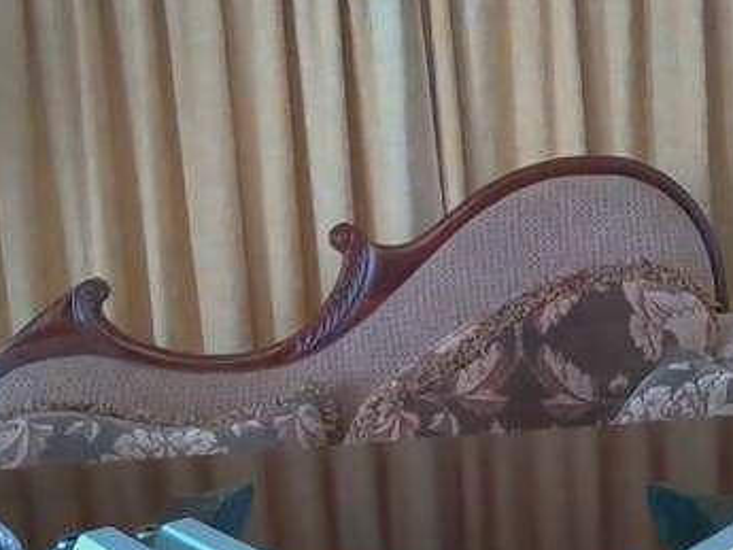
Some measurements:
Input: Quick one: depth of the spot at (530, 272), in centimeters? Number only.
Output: 168.6
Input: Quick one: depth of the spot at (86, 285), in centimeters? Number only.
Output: 181.8
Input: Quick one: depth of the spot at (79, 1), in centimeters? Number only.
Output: 226.7
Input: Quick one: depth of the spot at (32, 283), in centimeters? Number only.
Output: 233.4
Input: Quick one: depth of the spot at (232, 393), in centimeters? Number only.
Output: 173.4
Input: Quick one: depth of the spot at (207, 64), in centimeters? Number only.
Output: 226.2
